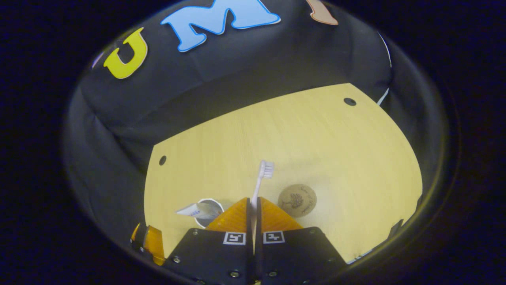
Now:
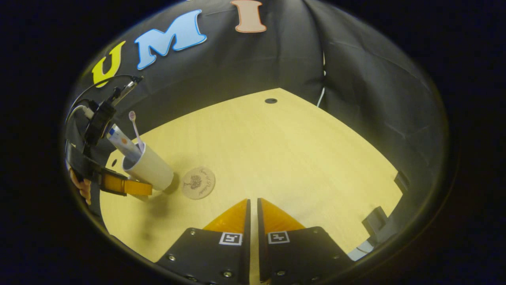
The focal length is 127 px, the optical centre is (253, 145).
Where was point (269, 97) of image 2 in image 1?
[346, 96]
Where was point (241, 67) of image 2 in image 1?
[318, 57]
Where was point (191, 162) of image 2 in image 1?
[285, 176]
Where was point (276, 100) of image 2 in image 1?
[354, 102]
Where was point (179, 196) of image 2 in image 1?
hidden
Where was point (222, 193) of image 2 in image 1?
[323, 211]
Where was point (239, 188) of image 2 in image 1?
[338, 206]
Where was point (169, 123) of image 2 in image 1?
[232, 116]
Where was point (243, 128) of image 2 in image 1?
[335, 137]
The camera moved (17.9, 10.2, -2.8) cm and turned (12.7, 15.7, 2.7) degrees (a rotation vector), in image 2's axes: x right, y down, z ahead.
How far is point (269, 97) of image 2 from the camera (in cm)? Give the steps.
Match in image 1: (346, 96)
Lens distortion: too large to triangulate
Depth by eye: about 55.4 cm
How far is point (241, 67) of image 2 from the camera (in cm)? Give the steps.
Match in image 1: (318, 57)
Lens distortion: too large to triangulate
Depth by eye: about 47.1 cm
